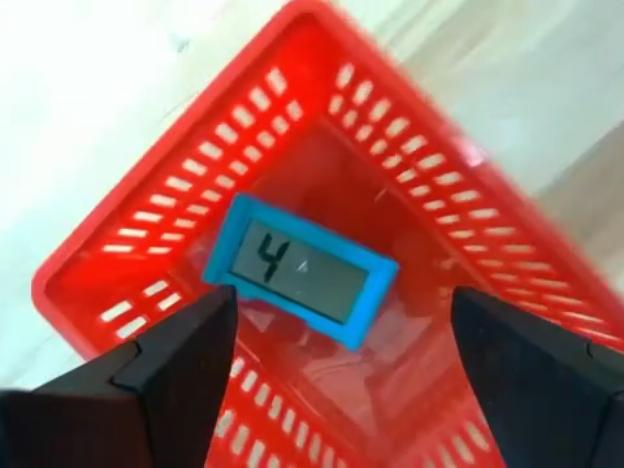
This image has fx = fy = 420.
Guess how far point column 505, row 74 is from the lens.
(A) 15.3 cm
(B) 27.4 cm
Answer:
A
Camera distance of point column 122, row 39?
(A) 31.5 cm
(B) 16.0 cm
(C) 4.2 cm
(D) 8.2 cm
Answer:
B
Tell me the distance between the camera and point column 384, row 199.
(A) 44.3 cm
(B) 26.5 cm
(C) 9.5 cm
(D) 15.9 cm
Answer:
D
Find the distance between point column 401, row 193 and the camera.
(A) 28.3 cm
(B) 15.7 cm
Answer:
B
Calculate the distance from point column 401, row 193 to point column 324, row 384.
(A) 7.9 cm
(B) 3.7 cm
Answer:
A
Tell me the distance from the viewpoint to point column 536, row 273.
(A) 12.4 cm
(B) 7.8 cm
Answer:
A
how far away is point column 51, row 48 from the camera in this shot
(A) 70.3 cm
(B) 146.3 cm
(C) 16.2 cm
(D) 33.8 cm
Answer:
C
Between point column 505, row 74 and point column 122, row 39, what's the distance?
(A) 6.6 cm
(B) 14.4 cm
(C) 9.8 cm
Answer:
B
